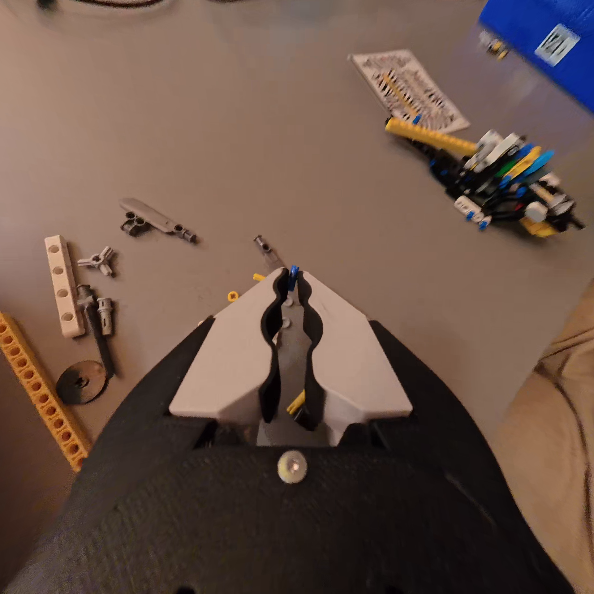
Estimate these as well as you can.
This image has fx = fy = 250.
Measure the straight-line distance from the grey connector seen at x=266, y=249 to the spot at pixel x=52, y=453.

approx. 6.8 inches

Let me know the depth of the instruction sheet seen at x=408, y=90.

approx. 12.6 inches

Hey, which is nearer the camera, the counter seen at x=257, y=144 or the grey connector seen at x=266, y=249?

the grey connector

distance camera the half-built model seen at x=501, y=180

approx. 10.0 inches

Based on this photo, what's the distance between the counter seen at x=257, y=144 and the half-built model seen at x=501, y=180?

approx. 9.8 inches

Check if the spot at pixel x=52, y=453 is closer to camera than the spot at pixel x=351, y=226. (yes/no)

yes

